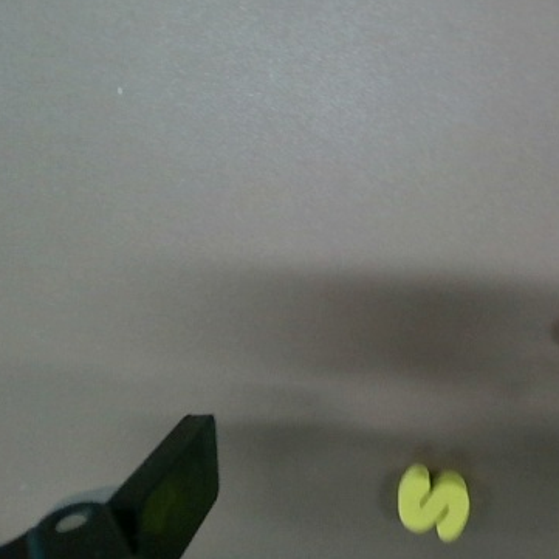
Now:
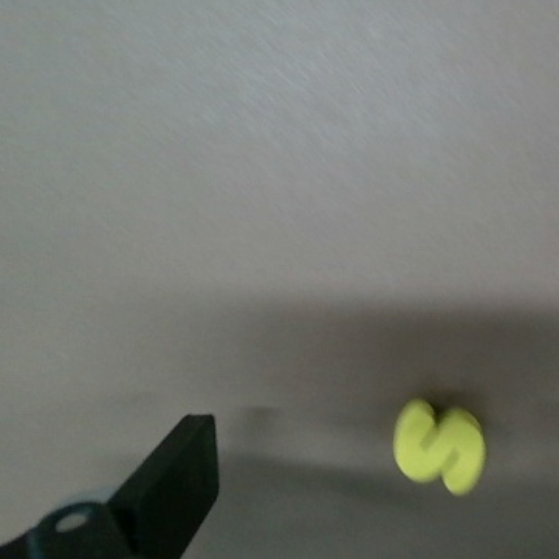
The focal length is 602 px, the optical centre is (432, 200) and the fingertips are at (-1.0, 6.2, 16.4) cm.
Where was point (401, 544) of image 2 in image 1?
out of view
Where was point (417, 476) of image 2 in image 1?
[414, 527]
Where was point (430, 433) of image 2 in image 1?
[426, 492]
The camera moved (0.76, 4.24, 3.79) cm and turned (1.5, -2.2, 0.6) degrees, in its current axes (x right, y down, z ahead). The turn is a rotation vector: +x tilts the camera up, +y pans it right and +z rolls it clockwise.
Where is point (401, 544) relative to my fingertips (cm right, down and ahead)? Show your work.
Same point in image 1: out of view, so can't triangulate
Depth by eye ≈ 17.2 cm
Right of the camera = (x − centre x) × depth / focal length = (401 − 432) × 17.2 / 602 = -0.9 cm
Down from the camera = (y − centre y) × depth / focal length = (544 − 200) × 17.2 / 602 = 9.8 cm
Offset = (right, down, depth) − fingertips = (-0.9, 9.8, 17.2) − (-1.0, 6.2, 16.4) = (0.1, 3.6, 0.8) cm
Would closing now pinch that exact spot? no
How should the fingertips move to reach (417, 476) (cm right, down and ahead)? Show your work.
Same point in image 1: (414, 527)
Lens distortion: small
With the camera's turn undone = (414, 527) rotated by (-1.5, 2.2, -0.6) degrees = (441, 548)
Shift in y = 548 − 476 = 72 px
Pixels from centre = 548 − 200 = 348 px
Depth = (focal length × move down − pixels from centre × move ahead) / shift = (602 × 4.24 − 348 × 3.79) / 72 = (2552.48 − 1318.92) / 72 = 1233.56 / 72 = 17.1 cm
Right of the camera = (x − centre x) × depth / focal length = (417 − 432) × 17.1 / 602 = -0.4 cm
Down from the camera = (y − centre y) × depth / focal length = (476 − 200) × 17.1 / 602 = 7.8 cm
Offset = (right, down, depth) − fingertips = (-0.4, 7.8, 17.1) − (-1.0, 6.2, 16.4) = (0.6, 1.6, 0.7) cm
Would closing now pinch that exact spot? maybe
